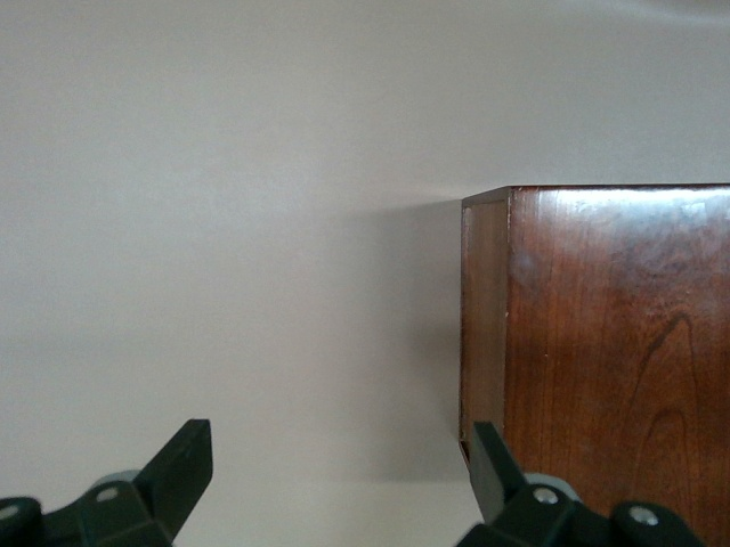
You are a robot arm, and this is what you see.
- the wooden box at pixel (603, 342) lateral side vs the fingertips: Right.
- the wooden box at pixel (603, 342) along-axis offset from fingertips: 23.3 cm.
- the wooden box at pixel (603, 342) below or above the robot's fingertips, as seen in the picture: Above.
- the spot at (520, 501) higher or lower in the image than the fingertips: Lower.
